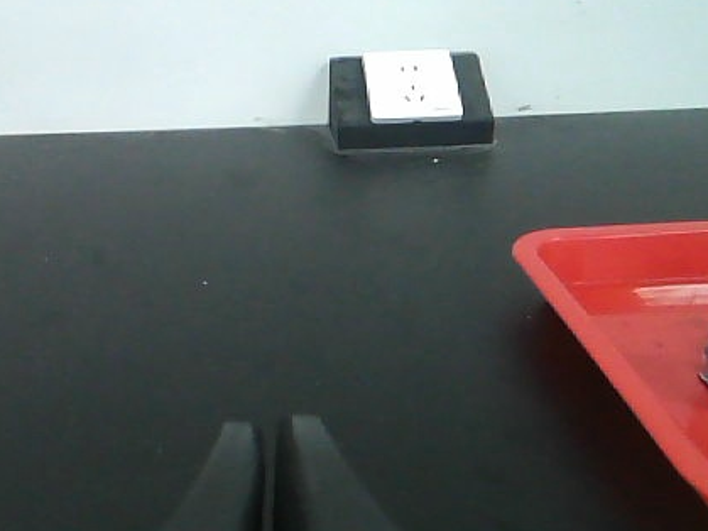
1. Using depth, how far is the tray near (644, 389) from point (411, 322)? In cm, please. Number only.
14.7
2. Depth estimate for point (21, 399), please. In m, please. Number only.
0.410
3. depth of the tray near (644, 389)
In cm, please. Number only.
38.0
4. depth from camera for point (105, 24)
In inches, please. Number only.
31.1
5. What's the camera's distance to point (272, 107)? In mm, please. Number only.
847
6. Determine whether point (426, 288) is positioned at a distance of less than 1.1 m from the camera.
Yes
